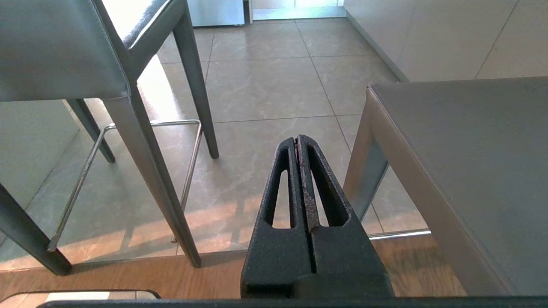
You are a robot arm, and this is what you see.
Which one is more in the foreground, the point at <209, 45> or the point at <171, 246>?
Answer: The point at <171, 246>.
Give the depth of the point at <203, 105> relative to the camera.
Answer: 84.6 centimetres.
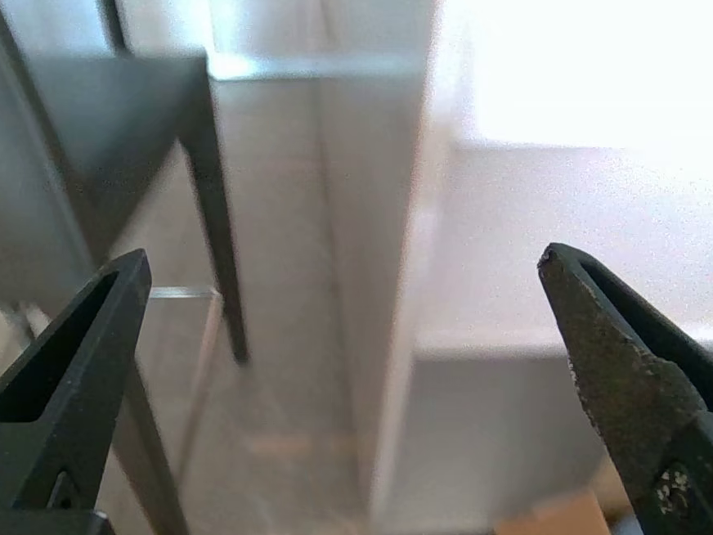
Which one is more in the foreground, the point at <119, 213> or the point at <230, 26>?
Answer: The point at <119, 213>.
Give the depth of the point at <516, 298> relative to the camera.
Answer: 44.7 centimetres.
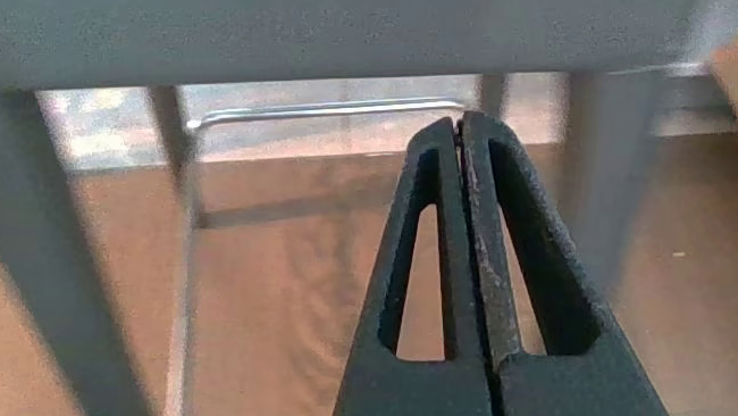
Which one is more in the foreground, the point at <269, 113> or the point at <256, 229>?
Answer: The point at <256, 229>.
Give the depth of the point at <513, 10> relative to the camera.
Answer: 30.9 centimetres.
